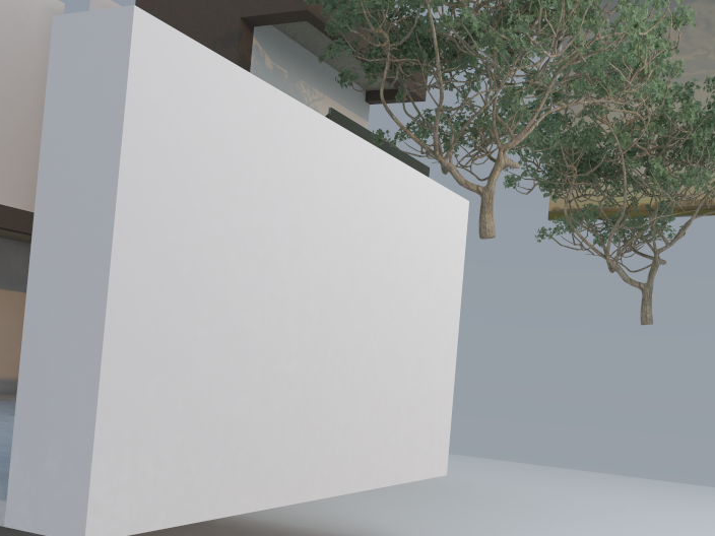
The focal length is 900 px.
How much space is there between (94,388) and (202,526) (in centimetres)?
417

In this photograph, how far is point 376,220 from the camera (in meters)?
6.21

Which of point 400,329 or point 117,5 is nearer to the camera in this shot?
point 400,329

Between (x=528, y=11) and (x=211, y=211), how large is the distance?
600 cm

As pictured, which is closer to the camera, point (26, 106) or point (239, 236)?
point (239, 236)

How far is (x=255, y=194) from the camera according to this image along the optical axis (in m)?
4.92

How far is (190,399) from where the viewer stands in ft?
14.6

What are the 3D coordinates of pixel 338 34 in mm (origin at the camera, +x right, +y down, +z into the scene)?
(-237, -3012, 11912)

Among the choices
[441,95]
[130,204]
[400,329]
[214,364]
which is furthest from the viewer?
[441,95]

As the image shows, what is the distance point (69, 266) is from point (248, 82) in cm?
143

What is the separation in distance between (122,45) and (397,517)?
620 centimetres

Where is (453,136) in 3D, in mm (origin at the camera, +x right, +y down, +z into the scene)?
(1040, -1413, 9813)

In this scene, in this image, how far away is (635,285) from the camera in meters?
15.3

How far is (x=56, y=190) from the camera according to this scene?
4159 mm

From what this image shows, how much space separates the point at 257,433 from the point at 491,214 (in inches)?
211

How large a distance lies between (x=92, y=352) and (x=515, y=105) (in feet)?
22.9

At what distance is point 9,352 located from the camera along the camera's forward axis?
12.9 meters

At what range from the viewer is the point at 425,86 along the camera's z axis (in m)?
10.8

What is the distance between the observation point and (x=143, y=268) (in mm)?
4141

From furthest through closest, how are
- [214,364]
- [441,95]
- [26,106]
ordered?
[26,106] → [441,95] → [214,364]

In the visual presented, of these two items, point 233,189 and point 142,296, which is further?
point 233,189

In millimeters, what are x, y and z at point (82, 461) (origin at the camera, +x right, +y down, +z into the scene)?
(-1194, 841, 3882)

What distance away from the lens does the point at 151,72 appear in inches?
165
